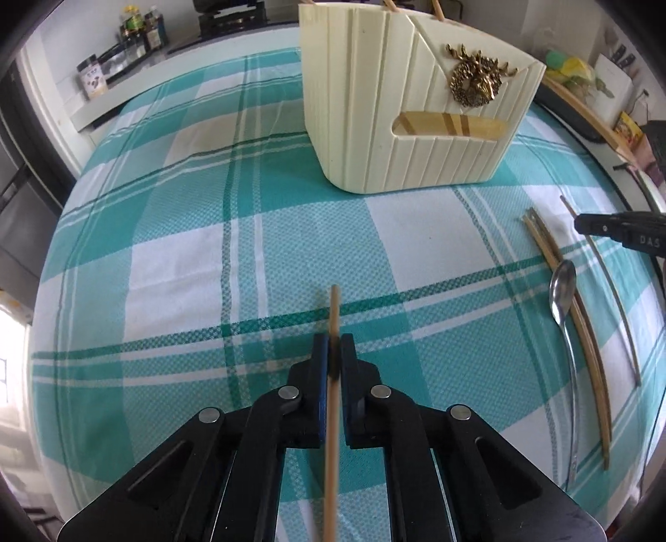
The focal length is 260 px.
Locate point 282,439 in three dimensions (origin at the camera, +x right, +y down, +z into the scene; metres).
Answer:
(-0.014, 0.048, 0.063)

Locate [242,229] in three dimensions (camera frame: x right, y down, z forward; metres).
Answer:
(-0.057, -0.030, 0.160)

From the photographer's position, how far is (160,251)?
6.01 inches

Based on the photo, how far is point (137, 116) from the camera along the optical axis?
0.27 meters

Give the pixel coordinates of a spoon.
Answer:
(562, 294)

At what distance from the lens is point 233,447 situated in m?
0.06

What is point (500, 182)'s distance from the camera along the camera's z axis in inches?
7.54

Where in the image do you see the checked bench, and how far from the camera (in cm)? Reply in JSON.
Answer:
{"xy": [249, 250], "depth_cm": 15.3}

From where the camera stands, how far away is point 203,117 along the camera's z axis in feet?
0.78

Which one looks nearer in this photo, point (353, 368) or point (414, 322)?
point (353, 368)

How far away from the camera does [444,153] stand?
14.9 centimetres

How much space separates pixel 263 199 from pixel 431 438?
16.9 cm

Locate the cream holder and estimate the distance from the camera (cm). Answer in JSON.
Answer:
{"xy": [399, 104], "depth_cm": 11.1}

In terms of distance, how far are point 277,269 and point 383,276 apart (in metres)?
0.06

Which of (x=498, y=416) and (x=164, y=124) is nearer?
(x=498, y=416)

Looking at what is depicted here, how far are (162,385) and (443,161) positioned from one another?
9.08 inches

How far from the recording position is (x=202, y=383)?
11.6cm

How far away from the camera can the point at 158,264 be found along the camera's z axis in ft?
0.49

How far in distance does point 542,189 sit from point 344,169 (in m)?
0.22

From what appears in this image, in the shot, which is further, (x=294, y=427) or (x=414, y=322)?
(x=414, y=322)
